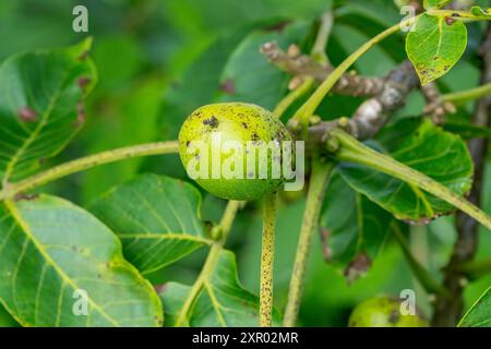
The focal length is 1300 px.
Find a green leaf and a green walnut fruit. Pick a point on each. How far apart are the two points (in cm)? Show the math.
Green leaf: at (420, 158), depth ≈ 59.9 cm
Green walnut fruit: at (232, 149), depth ≈ 48.9 cm
Offset in the image plane ≈ 8.6 cm
Depth offset = 59.9 − 48.9 = 11.0 cm
Distance = √(offset in the image plane² + depth offset²) = √(8.6² + 11.0²) = 14.0 cm
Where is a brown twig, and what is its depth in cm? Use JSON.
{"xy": [371, 108], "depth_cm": 60.9}
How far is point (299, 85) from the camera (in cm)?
61.0
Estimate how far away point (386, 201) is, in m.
0.58
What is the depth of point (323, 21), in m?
0.69
